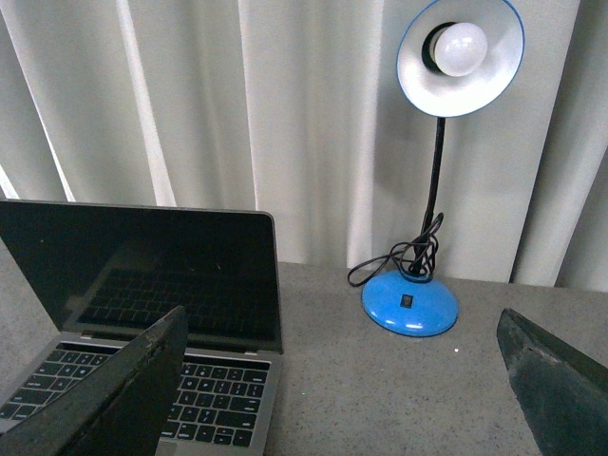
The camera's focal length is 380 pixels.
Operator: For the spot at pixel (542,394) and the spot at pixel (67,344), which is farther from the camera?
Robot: spot at pixel (67,344)
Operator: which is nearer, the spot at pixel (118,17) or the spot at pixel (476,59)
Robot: spot at pixel (476,59)
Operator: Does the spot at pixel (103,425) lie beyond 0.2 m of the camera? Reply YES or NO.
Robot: NO.
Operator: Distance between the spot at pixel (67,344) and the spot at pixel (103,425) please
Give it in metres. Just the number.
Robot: 0.514
